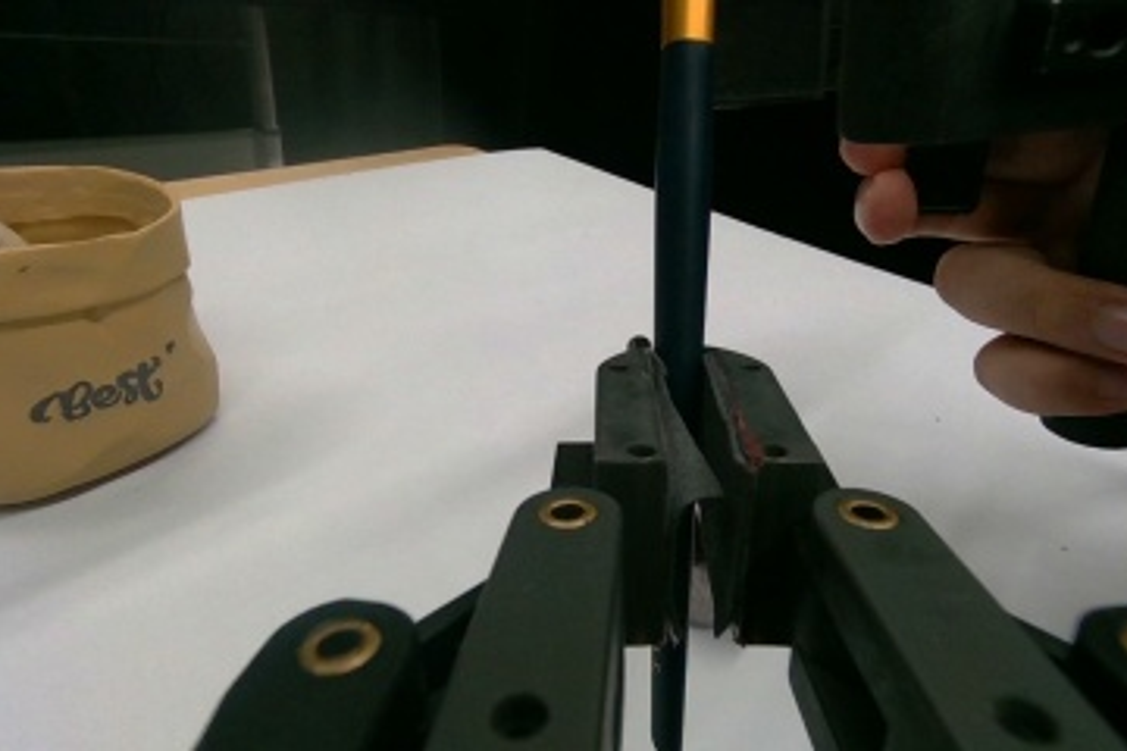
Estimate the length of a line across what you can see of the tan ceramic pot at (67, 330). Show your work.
True size ≈ 10.2 cm
Edges: (82, 167), (82, 486)
Apparent size = 486 - 167 = 319 px
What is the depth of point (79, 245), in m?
0.18
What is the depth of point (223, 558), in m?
0.19
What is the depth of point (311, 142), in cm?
178.6
